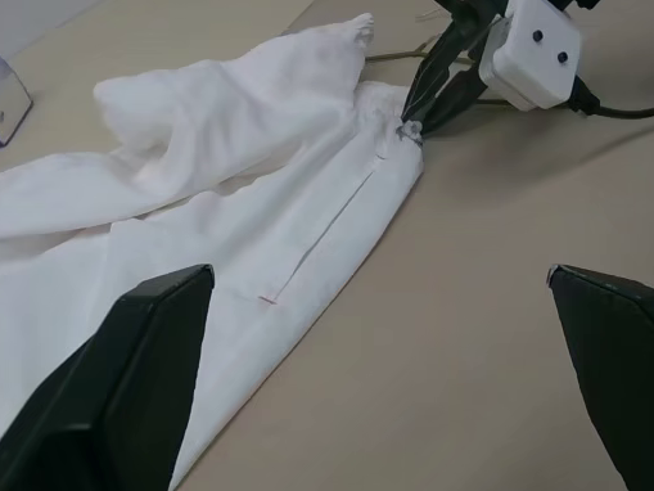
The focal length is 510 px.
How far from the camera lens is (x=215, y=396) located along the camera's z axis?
0.735 ft

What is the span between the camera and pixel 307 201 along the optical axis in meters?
0.315

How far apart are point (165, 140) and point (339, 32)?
6.35 inches

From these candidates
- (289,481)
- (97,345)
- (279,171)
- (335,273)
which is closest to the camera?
(97,345)

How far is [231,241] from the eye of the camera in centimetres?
29.2

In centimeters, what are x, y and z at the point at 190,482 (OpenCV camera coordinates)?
(-5.7, 9.9, 20.9)

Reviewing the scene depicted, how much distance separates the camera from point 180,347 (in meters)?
0.082

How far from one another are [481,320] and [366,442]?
79mm

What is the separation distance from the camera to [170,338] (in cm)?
7.7

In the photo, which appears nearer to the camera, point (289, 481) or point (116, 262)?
point (289, 481)

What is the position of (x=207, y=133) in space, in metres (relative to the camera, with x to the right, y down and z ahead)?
(-0.084, -0.079, 0.357)

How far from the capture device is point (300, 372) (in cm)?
23.7

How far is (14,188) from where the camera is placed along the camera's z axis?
34.8cm

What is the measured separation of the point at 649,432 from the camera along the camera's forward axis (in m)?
0.071

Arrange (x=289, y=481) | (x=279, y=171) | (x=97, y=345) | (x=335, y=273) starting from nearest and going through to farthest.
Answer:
(x=97, y=345), (x=289, y=481), (x=335, y=273), (x=279, y=171)

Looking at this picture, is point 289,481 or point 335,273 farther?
point 335,273

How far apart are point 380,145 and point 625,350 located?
0.280 metres

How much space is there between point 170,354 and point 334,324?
18.0cm

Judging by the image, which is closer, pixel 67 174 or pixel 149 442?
pixel 149 442

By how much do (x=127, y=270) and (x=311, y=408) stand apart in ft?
0.459

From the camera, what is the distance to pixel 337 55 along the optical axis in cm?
39.4

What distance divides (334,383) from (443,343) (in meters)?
0.054

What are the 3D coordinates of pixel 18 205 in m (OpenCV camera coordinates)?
(-0.208, -0.027, 0.341)
